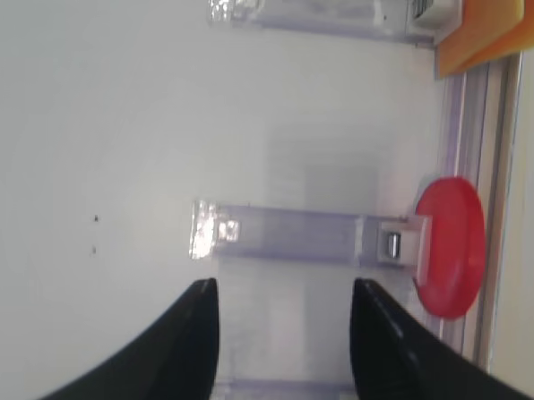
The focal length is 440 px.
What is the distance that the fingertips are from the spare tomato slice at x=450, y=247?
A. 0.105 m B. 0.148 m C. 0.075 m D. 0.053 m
B.

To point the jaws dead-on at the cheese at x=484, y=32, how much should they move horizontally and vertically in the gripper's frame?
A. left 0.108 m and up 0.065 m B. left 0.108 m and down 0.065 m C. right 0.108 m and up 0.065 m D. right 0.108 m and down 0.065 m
C.

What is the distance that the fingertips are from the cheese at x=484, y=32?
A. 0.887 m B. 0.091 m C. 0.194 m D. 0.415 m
C.

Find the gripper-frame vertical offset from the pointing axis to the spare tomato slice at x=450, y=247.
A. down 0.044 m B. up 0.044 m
A.

